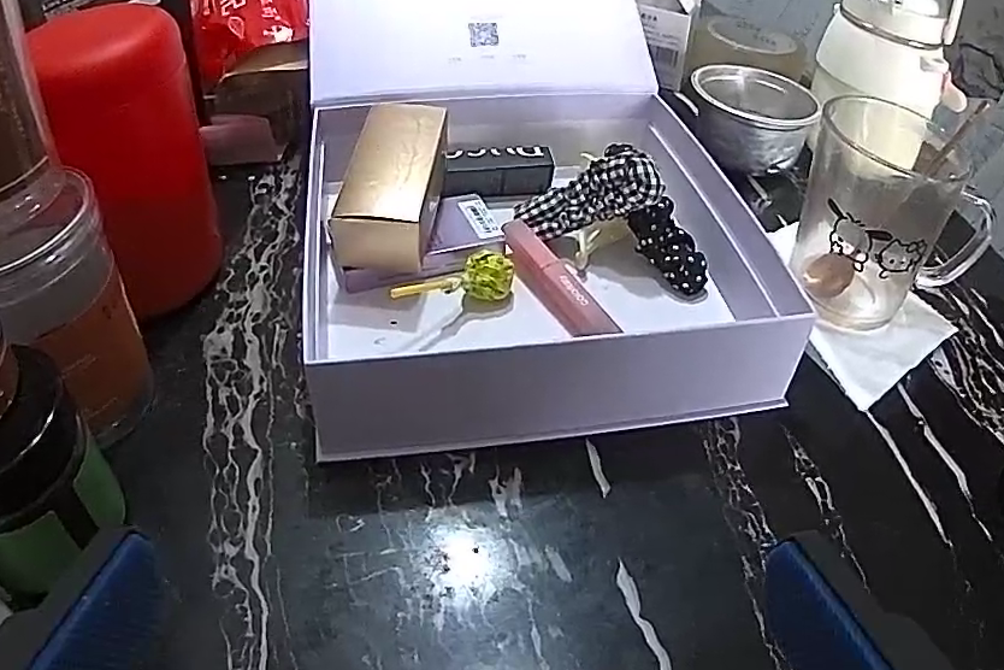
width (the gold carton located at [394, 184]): 2 inches
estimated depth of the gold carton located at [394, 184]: 15 inches
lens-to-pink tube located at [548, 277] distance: 15 inches
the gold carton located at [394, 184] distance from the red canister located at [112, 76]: 6 inches
